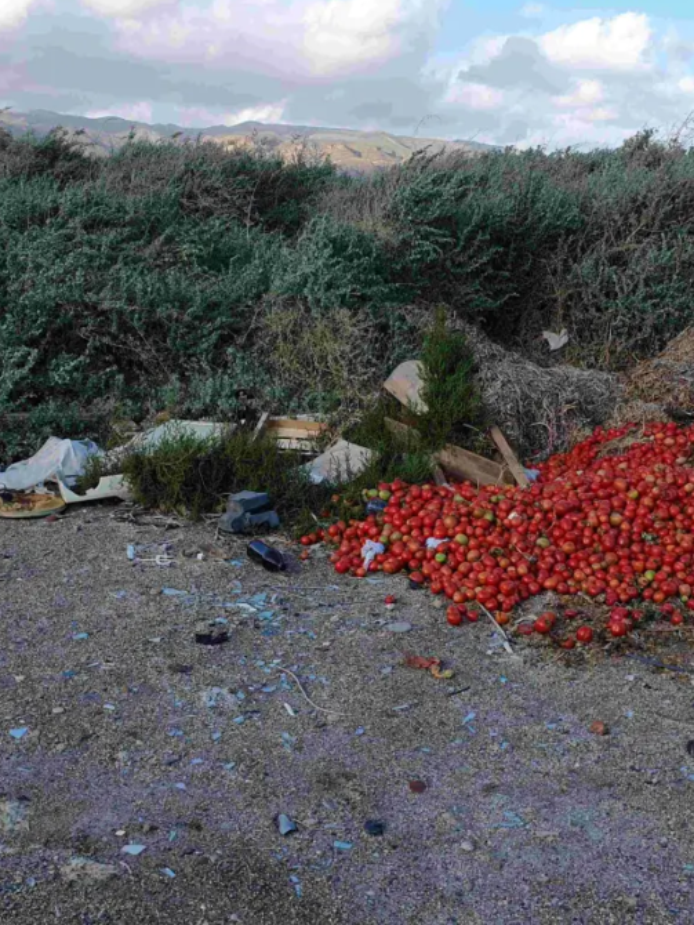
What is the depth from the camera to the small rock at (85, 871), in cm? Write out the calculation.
Opposite edges: (59, 869), (118, 872)
Real size across the line of sight ≈ 15.5 cm
Apparent size = √((118 - 59)² + (872 - 869)²) = 59 px
Focal length ≈ 970 px
Depth = focal length × real size / apparent size = 970 × 15.5 / 59 = 254.8 cm
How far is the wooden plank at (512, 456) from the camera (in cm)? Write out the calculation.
Opposite edges: (491, 426), (526, 487)
Real size across the line of sight ≈ 43.0 cm
Apparent size = √((526 - 491)² + (487 - 426)²) = 70 px
Depth = focal length × real size / apparent size = 970 × 43.0 / 70 = 595.9 cm
